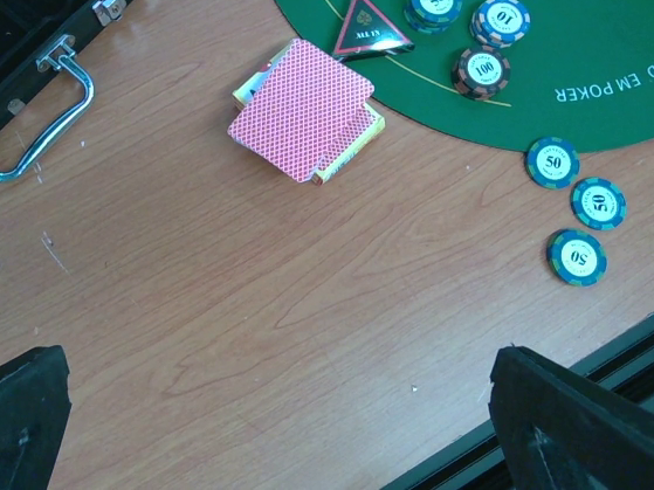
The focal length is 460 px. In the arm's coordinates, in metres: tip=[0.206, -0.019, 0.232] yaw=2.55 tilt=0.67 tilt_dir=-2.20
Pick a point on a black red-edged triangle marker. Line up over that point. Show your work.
Black red-edged triangle marker: pixel (367, 34)
Spot straight below the gripper: (270, 337)
Offset right in the picture ≈ 0.074 m
Offset up in the picture ≈ 0.225 m
Picture right, in the arm's axes = (cos(yaw), sin(yaw)) = (cos(2.55), sin(2.55)) = (-0.830, 0.558)
Picture up, in the arm's axes = (-sin(yaw), cos(yaw)) = (-0.558, -0.830)
Move = offset right * picture right + offset up * picture up = 0.074 * (-0.830, 0.558) + 0.225 * (-0.558, -0.830) = (-0.187, -0.145) m
Goal = tip + move = (0.206, -0.019) + (-0.187, -0.145) = (0.019, -0.164) m
Distance to move = sqrt((-0.187)^2 + (-0.145)^2) = 0.237 m
Already lined up (within 0.02 m)? 0.237 >= 0.02, so no
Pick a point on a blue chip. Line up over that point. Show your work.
Blue chip: pixel (599, 202)
Spot straight below the gripper: (270, 337)
Offset right in the picture ≈ 0.243 m
Offset up in the picture ≈ 0.096 m
Picture right, in the arm's axes = (cos(yaw), sin(yaw)) = (cos(2.55), sin(2.55)) = (-0.830, 0.558)
Picture up, in the arm's axes = (-sin(yaw), cos(yaw)) = (-0.558, -0.830)
Move = offset right * picture right + offset up * picture up = 0.243 * (-0.830, 0.558) + 0.096 * (-0.558, -0.830) = (-0.255, 0.056) m
Goal = tip + move = (0.206, -0.019) + (-0.255, 0.056) = (-0.049, 0.037) m
Distance to move = sqrt((-0.255)^2 + 0.056^2) = 0.261 m
Already lined up (within 0.02 m)? 0.261 >= 0.02, so no
